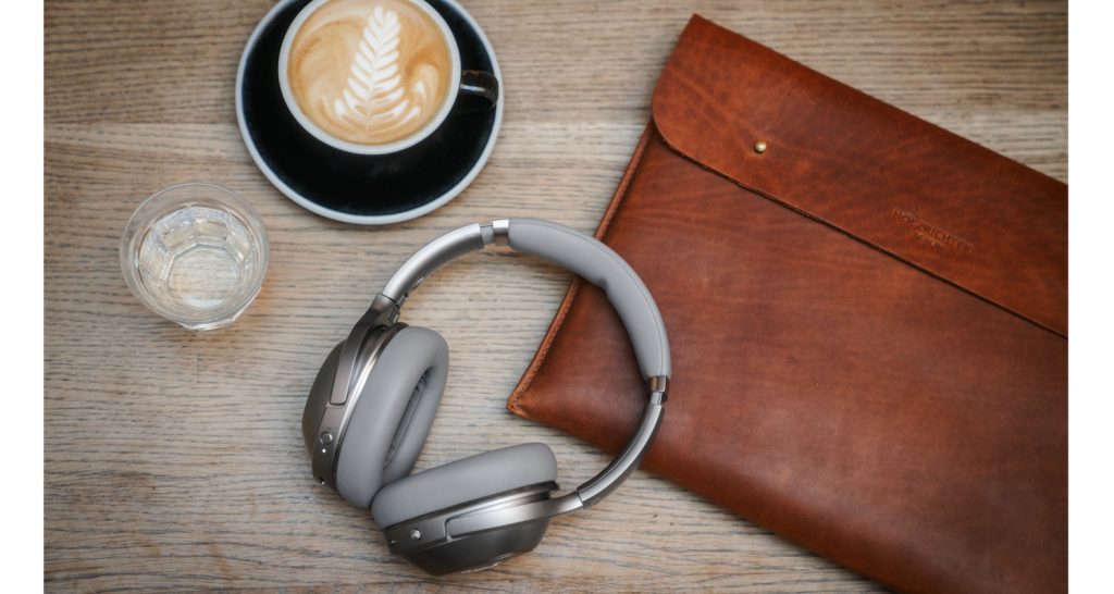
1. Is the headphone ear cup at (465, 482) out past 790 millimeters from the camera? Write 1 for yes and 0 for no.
0
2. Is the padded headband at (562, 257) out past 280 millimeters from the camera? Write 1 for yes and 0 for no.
1
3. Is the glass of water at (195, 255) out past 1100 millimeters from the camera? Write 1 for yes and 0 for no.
0
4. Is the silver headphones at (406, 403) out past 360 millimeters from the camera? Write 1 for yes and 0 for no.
1
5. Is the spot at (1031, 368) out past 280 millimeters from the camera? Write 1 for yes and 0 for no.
1
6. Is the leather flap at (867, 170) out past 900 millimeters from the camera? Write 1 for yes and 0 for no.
0
